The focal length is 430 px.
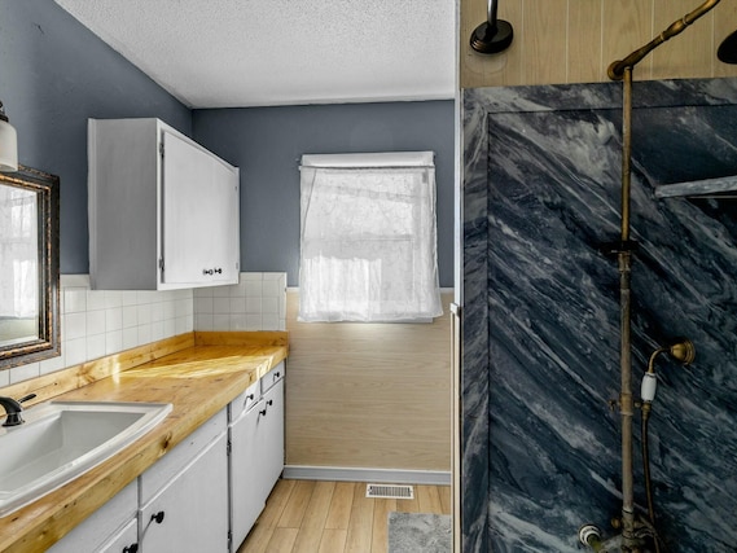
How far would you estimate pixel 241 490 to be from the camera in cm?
209

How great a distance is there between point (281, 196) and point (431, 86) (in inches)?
47.2

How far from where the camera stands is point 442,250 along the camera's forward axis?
9.29 ft

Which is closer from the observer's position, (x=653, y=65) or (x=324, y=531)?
(x=653, y=65)

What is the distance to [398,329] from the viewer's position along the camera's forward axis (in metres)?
2.83

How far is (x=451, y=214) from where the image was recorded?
282cm

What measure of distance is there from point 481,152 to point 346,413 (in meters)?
2.11

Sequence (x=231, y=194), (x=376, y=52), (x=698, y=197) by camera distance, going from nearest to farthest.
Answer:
(x=698, y=197) < (x=376, y=52) < (x=231, y=194)

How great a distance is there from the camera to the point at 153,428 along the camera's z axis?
1365 millimetres

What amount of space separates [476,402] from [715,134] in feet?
3.33

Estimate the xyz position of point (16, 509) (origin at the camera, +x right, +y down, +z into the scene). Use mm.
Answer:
(-744, 492, 895)

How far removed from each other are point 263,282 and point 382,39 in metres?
1.66

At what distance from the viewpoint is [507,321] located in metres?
1.28

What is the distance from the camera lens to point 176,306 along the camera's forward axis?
108 inches

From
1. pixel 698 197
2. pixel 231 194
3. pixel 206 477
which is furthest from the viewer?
pixel 231 194

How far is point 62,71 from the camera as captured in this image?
183 centimetres

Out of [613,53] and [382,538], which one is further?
[382,538]

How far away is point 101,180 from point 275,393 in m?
1.52

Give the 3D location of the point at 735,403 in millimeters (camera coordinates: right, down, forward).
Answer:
(1035, 359, 1228)

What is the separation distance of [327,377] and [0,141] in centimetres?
211

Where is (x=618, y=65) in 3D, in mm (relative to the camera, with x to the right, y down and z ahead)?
(679, -574, 1177)

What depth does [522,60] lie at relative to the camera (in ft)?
4.20

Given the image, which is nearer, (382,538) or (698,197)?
(698,197)
